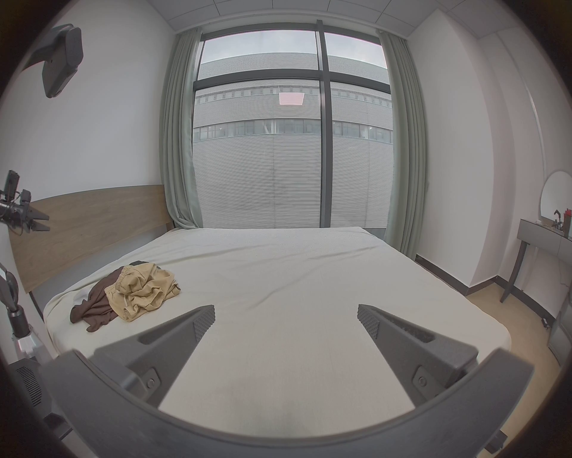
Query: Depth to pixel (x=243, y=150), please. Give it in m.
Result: In this image, the depth of pixel (x=243, y=150) is roughly 1.41 m.
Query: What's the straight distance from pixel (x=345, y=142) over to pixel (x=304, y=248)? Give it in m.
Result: Pixel (x=345, y=142) and pixel (x=304, y=248) are 1.13 m apart.
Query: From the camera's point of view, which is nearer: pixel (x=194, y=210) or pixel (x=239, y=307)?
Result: Of pixel (x=194, y=210) and pixel (x=239, y=307), the one in front from the camera's view is pixel (x=239, y=307).
